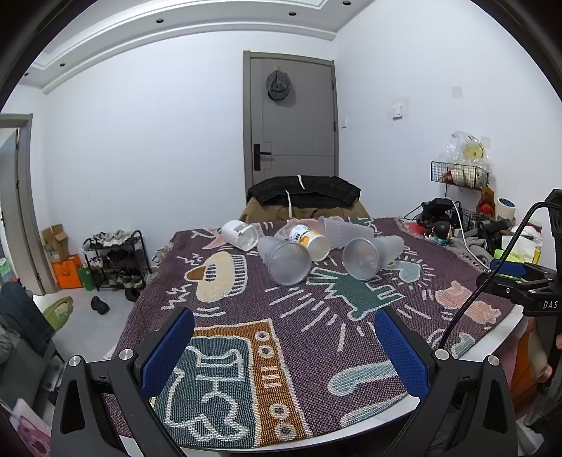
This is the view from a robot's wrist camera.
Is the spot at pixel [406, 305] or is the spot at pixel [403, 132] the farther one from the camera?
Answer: spot at pixel [403, 132]
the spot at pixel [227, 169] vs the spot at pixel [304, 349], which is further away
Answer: spot at pixel [227, 169]
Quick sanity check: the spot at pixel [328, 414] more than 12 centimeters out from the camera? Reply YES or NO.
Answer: YES
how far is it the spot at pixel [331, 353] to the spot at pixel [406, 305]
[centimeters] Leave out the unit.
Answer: 17
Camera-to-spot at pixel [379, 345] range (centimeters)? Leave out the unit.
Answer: 25
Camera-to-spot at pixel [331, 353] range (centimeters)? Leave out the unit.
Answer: 25
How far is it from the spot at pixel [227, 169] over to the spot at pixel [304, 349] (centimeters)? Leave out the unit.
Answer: 175
